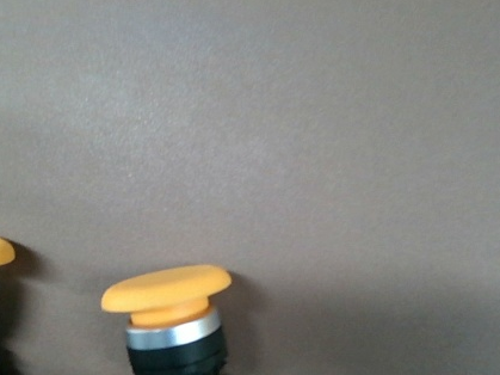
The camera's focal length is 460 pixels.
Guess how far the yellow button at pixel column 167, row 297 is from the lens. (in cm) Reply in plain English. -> From the lens, the yellow button at pixel column 167, row 297 is about 13.0 centimetres away.
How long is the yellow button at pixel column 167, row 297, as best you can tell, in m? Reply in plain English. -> Judging from the image, the yellow button at pixel column 167, row 297 is about 0.037 metres long.
